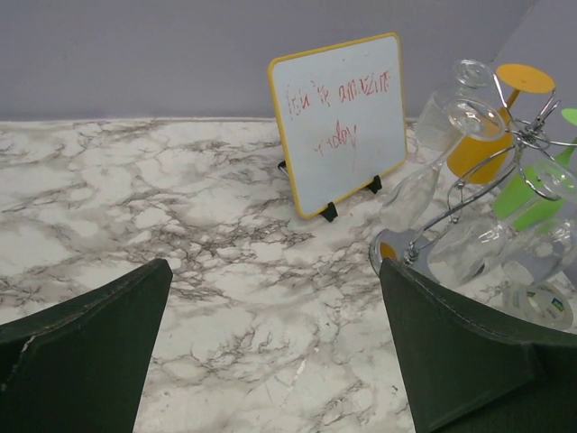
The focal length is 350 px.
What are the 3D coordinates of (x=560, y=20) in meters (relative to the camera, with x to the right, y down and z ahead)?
(0.594, -0.443, 0.774)

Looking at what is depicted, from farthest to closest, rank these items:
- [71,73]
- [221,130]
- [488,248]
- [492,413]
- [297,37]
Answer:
[221,130]
[297,37]
[71,73]
[488,248]
[492,413]

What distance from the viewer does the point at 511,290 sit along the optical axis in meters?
0.690

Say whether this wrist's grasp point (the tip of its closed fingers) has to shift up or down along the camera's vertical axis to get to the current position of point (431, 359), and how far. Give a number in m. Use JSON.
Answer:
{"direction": "down", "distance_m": 0.020}

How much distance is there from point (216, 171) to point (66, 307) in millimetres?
630

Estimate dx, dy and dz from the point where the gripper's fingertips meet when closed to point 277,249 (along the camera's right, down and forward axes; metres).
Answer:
(-0.019, 0.032, 0.482)

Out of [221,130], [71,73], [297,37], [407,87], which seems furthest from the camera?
[407,87]

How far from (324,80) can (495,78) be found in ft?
0.892

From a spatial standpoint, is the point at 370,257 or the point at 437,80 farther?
the point at 437,80

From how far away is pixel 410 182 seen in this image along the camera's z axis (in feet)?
1.625

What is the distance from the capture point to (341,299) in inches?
23.80

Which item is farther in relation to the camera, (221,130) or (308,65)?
(221,130)

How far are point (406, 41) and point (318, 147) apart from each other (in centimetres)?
38.0

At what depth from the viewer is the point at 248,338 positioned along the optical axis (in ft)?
1.727

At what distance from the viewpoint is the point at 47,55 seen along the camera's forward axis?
1.963ft

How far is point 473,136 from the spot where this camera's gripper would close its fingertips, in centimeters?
33.4

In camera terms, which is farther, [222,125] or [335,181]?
[222,125]

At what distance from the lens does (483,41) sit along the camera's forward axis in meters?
0.866

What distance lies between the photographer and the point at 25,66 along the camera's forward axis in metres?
0.601

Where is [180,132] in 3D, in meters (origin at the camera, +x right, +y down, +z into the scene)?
(-0.235, -0.188, 0.747)

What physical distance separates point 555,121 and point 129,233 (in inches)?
36.84

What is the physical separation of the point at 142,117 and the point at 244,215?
322mm

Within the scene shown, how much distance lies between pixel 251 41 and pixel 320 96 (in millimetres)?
197

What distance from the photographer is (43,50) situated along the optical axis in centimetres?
58.8

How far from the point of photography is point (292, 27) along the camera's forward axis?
689 mm

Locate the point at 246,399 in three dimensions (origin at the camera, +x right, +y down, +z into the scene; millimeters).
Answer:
(-61, 243, 478)

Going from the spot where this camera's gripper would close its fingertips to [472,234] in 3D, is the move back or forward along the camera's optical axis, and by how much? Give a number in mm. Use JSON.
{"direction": "forward", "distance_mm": 287}
